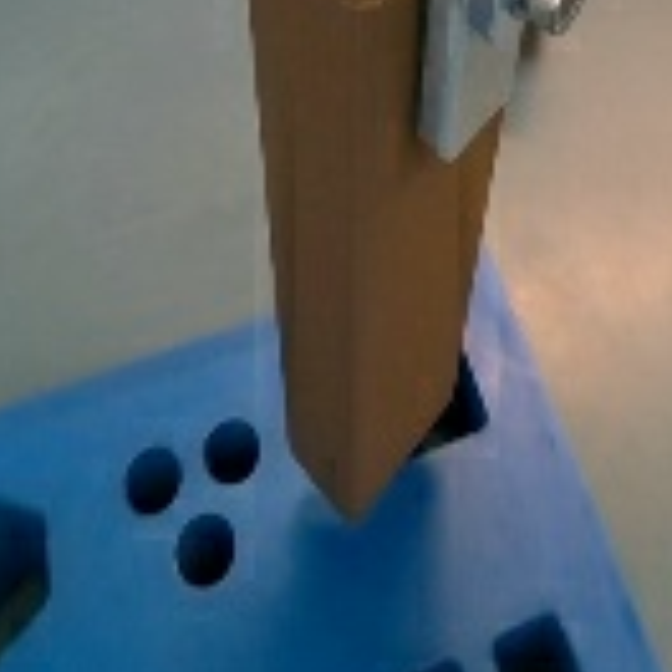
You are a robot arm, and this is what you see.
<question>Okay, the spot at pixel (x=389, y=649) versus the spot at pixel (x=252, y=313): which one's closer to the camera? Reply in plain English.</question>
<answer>That's the spot at pixel (x=389, y=649).</answer>
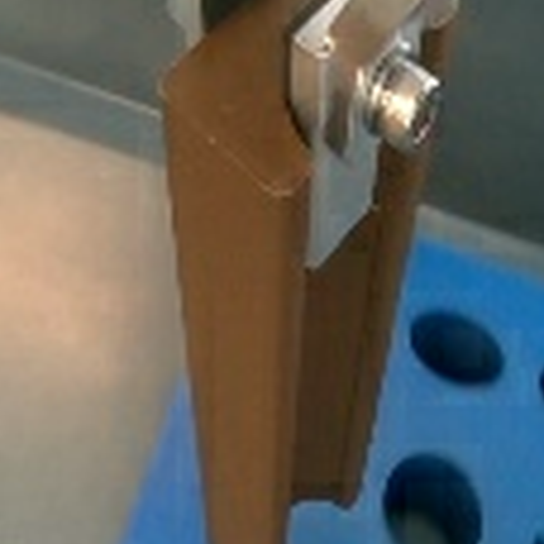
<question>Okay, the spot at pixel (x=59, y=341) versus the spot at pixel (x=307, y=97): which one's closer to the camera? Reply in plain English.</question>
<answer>That's the spot at pixel (x=307, y=97).</answer>
